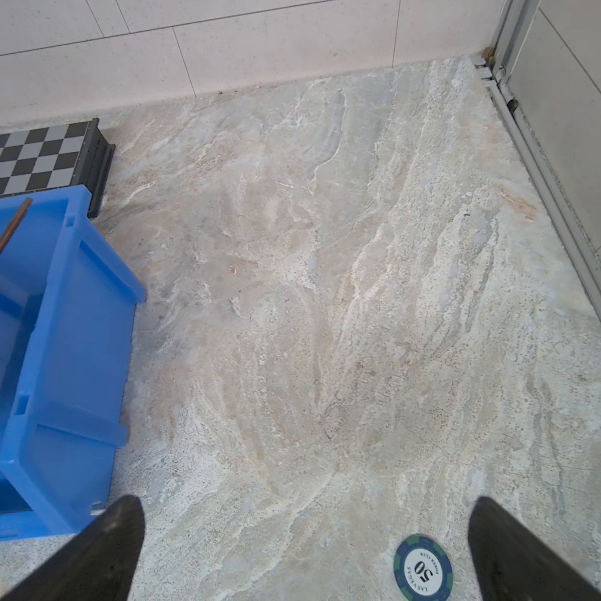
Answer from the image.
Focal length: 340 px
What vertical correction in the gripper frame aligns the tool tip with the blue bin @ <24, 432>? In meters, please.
down: 0.063 m
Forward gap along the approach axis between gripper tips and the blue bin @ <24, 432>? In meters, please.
0.091 m
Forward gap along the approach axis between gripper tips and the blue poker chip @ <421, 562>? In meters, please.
0.078 m
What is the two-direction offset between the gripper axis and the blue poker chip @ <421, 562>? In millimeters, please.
right: 87 mm, then down: 168 mm
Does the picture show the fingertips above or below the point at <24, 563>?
above
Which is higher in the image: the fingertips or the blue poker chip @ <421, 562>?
the fingertips
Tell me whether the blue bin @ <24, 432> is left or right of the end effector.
left
